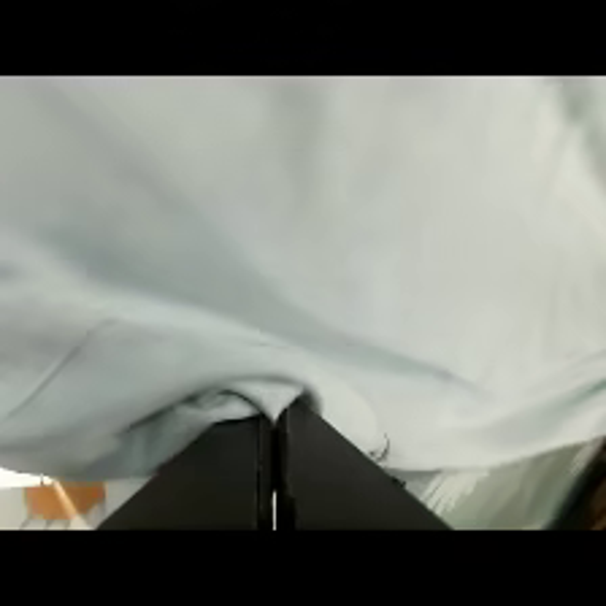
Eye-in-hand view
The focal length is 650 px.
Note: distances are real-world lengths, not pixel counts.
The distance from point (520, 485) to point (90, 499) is 0.444 metres.
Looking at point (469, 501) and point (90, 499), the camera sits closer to point (90, 499).
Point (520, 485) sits 0.563 metres from the camera.
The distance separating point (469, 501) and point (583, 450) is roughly 0.226 metres.
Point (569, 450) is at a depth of 0.620 metres.
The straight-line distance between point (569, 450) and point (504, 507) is 0.109 metres.
